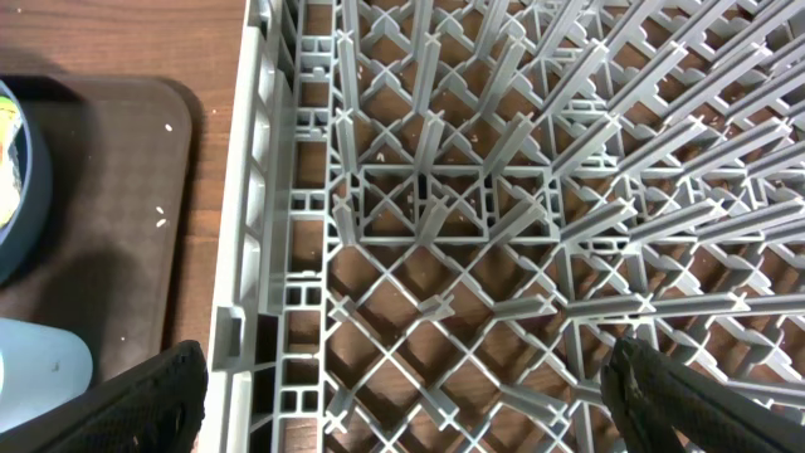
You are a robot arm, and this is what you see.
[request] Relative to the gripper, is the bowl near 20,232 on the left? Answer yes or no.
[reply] Yes
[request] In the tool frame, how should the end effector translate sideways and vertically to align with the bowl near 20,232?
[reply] 9.3 inches left; 1.5 inches down
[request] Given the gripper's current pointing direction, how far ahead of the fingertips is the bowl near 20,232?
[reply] 6.1 inches
